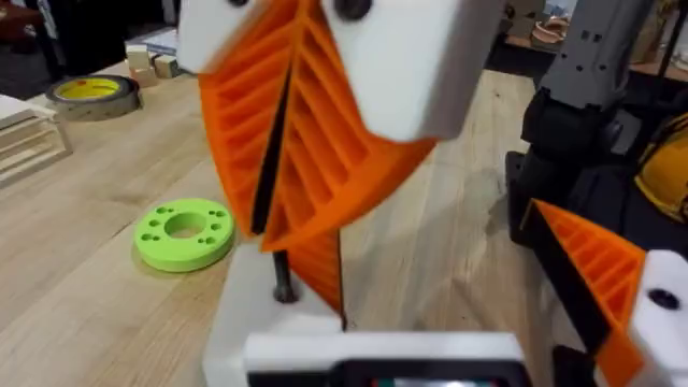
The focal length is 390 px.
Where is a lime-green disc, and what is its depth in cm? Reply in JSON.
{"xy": [185, 230], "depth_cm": 39.1}
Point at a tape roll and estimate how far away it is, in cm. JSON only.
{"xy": [91, 97], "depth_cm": 57.4}
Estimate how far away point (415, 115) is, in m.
0.095
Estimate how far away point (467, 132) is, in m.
0.628
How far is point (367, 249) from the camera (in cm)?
39.6
